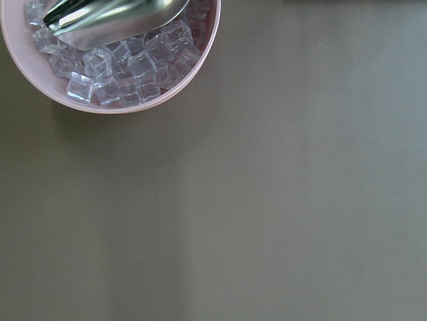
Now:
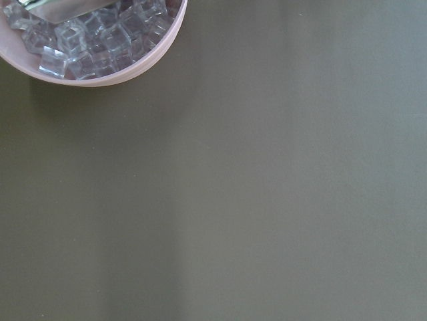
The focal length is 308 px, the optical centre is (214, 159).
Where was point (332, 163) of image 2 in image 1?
[347, 191]
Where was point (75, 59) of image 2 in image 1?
[101, 84]
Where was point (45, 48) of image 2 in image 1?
[72, 74]
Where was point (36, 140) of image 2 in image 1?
[56, 159]
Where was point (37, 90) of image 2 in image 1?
[58, 110]
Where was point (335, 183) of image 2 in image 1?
[350, 211]
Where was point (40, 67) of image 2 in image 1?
[68, 92]
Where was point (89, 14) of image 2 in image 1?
[118, 43]
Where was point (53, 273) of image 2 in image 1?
[68, 292]
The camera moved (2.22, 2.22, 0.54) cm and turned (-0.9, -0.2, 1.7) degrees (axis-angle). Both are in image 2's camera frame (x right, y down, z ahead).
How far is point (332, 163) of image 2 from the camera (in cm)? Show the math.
Same point in image 1: (347, 191)
Lens distortion: small
Without the rotation = (347, 191) rotated by (0.9, 0.2, -1.7) degrees = (349, 182)
Parallax in y = 182 - 163 = 19 px
Pixels from centre = 182 - 159 = 23 px
Depth = (focal length × move down - pixels from centre × move ahead) / parallax = (308 × 2.22 - 23 × 0.54) / 19 = (683.76 - 12.42) / 19 = 671.34 / 19 = 35.3 cm
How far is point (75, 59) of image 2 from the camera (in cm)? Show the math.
Same point in image 1: (101, 84)
Lens distortion: small
Without the rotation = (101, 84) rotated by (0.9, 0.2, -1.7) degrees = (100, 82)
Parallax in x = 100 - 75 = 25 px
Pixels from centre = 100 - 214 = -114 px
Depth = (focal length × move right - pixels from centre × move ahead) / parallax = (308 × 2.22 - (-114) × 0.54) / 25 = (683.76 - (-61.56)) / 25 = 745.32 / 25 = 29.8 cm
